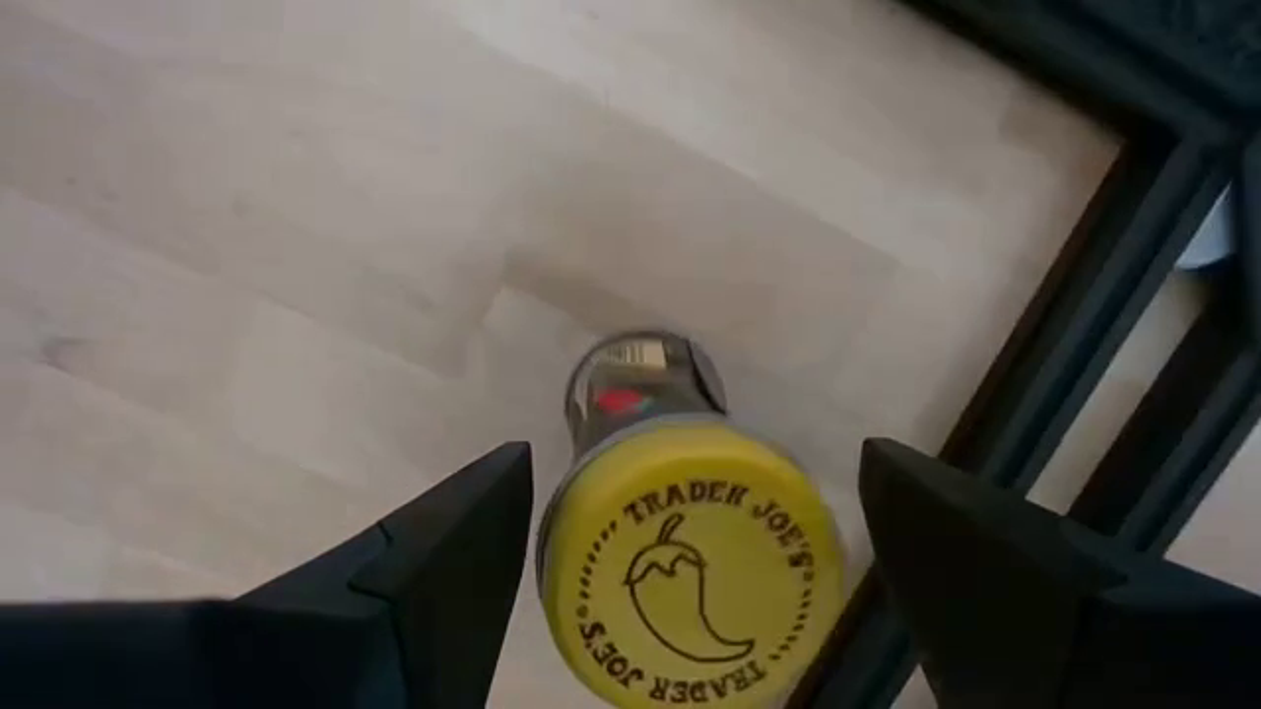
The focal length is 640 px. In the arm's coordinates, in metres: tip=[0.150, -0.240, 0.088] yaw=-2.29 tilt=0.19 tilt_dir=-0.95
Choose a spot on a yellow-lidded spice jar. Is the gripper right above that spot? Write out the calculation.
Yellow-lidded spice jar: at (686, 558)
Spot straight below the gripper: (693, 465)
Error right in the picture ~ -0.003 m
Error up in the picture ~ -0.010 m
Picture right, in the arm's axes = (cos(yaw), sin(yaw)) = (cos(-2.29), sin(-2.29)) = (-0.659, -0.752)
Picture up, in the arm's axes = (-sin(yaw), cos(yaw)) = (0.752, -0.659)
Move = error right * picture right + error up * picture up = -0.003 * (-0.659, -0.752) + (-0.010) * (0.752, -0.659) = (-0.006, 0.009) m
Target = tip + move = (0.150, -0.240) + (-0.006, 0.009) = (0.144, -0.231) m
Length of the move = sqrt((-0.006)**2 + 0.009**2) = 0.011 m
Lined up (within 0.02 m)? 0.011 < 0.02, so yes
